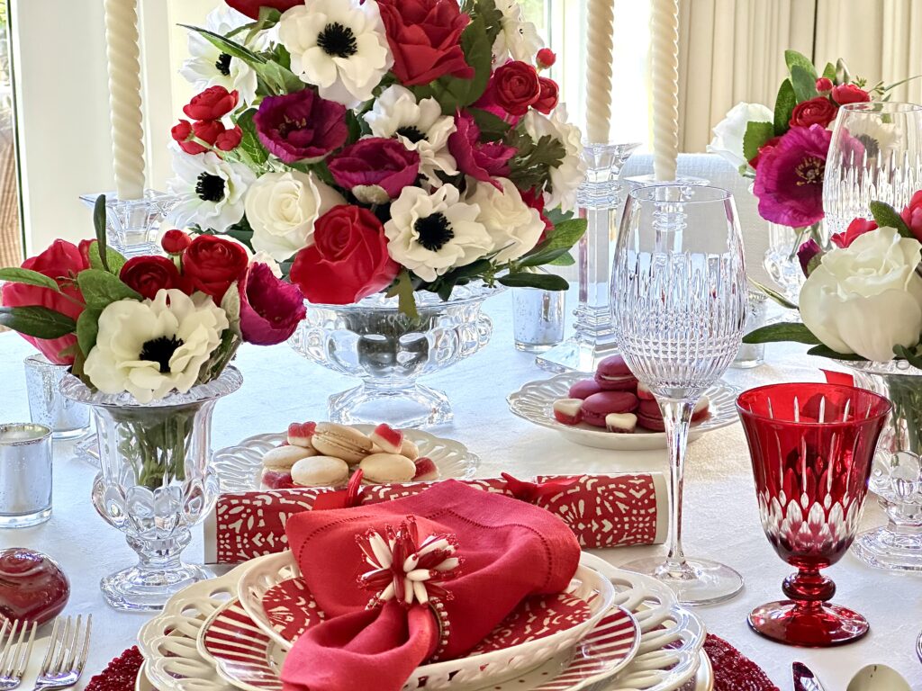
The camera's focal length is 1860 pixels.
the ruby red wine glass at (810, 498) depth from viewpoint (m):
1.05
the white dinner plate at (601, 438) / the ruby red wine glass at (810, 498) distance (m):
0.32
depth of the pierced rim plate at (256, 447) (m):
1.35
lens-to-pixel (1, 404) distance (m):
1.51
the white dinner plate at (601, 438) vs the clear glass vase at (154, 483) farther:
white dinner plate
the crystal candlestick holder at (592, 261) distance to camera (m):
1.60
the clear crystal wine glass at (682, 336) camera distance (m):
1.10
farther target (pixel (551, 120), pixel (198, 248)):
pixel (551, 120)
